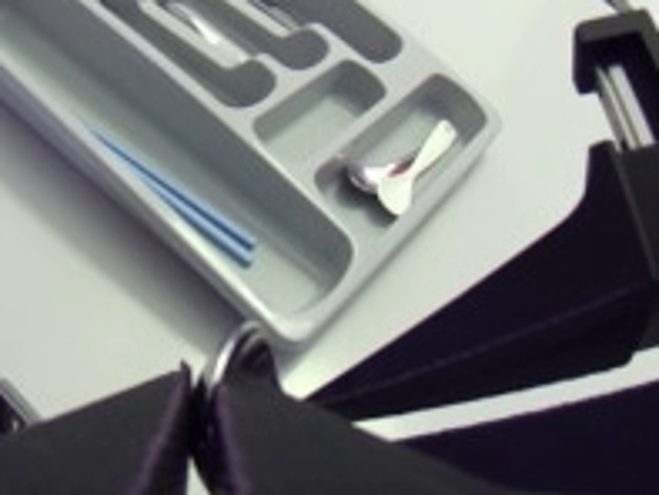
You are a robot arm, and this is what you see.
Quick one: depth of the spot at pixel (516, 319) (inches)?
5.3 in
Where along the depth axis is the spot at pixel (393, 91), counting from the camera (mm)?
538 mm
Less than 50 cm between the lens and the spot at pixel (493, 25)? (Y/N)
N
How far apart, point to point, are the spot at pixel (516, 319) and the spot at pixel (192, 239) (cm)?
29.1 cm
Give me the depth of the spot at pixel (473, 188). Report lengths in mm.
565 mm
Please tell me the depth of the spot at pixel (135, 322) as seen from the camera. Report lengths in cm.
40.9 cm
